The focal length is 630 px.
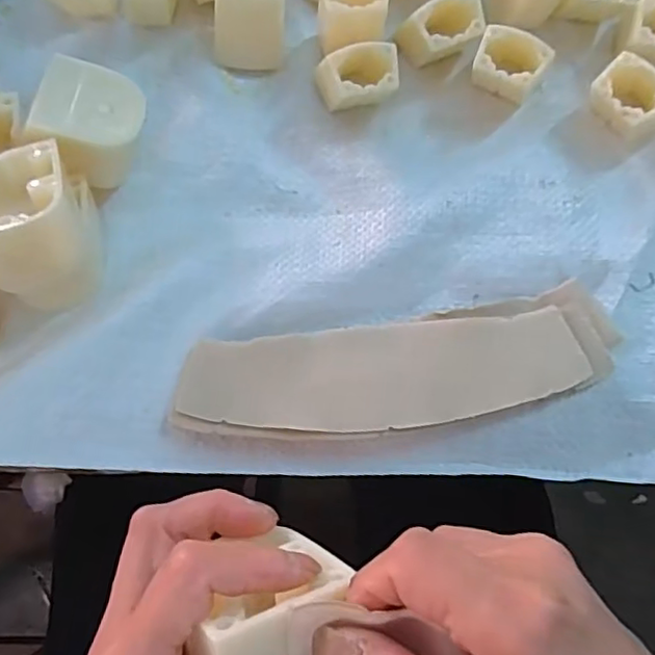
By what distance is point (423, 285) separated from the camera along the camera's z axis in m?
0.319

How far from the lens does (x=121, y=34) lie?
0.363m

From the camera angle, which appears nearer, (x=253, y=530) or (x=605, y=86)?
(x=253, y=530)

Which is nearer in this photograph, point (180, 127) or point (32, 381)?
point (32, 381)

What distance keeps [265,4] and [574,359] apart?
9.44 inches

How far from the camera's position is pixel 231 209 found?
331 mm

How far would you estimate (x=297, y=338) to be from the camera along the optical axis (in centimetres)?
29.9

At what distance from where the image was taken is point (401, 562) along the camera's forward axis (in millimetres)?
175

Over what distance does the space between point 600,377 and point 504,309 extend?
5.3 cm

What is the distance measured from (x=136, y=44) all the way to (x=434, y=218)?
203 millimetres

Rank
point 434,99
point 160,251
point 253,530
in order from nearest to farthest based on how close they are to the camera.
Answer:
1. point 253,530
2. point 160,251
3. point 434,99

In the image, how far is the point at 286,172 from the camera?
0.337 metres

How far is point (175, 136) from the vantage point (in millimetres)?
339

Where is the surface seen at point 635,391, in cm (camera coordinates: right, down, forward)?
(14.5, 3.0, 31.2)

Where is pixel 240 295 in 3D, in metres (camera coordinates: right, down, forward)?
(-0.043, -0.016, 0.311)

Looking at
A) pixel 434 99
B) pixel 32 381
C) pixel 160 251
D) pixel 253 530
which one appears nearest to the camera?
pixel 253 530

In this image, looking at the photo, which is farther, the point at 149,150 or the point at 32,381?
the point at 149,150

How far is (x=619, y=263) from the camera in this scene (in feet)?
1.063

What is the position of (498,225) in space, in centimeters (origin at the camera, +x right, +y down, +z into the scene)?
(8.5, -5.2, 32.7)

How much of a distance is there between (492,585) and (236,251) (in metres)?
0.207

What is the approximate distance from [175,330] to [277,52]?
0.556 feet

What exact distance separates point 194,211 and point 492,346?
16.4cm

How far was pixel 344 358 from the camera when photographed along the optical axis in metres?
0.297
